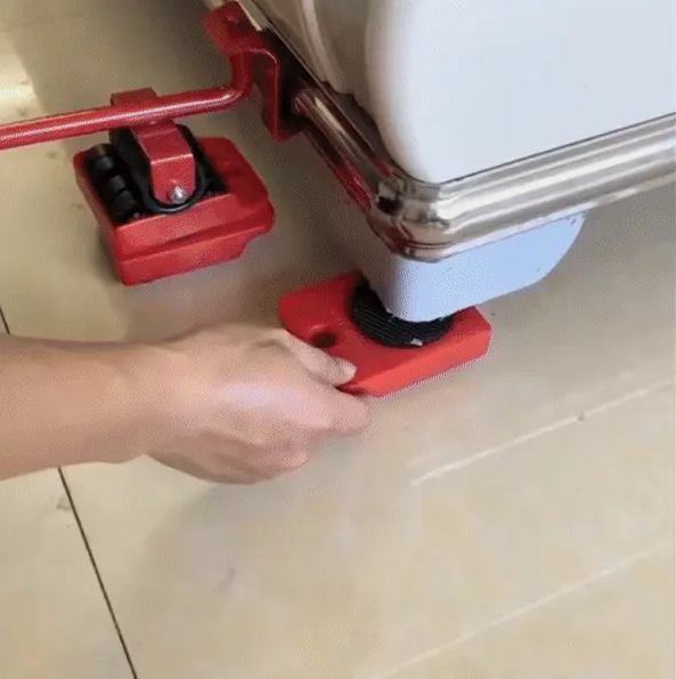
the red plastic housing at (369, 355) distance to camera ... 70.1 cm
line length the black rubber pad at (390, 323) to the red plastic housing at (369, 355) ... 2.1 cm
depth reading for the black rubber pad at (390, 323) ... 71.1 cm
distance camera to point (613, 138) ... 64.2 cm
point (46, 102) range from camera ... 87.3 cm
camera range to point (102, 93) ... 88.1 cm
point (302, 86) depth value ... 67.8 cm
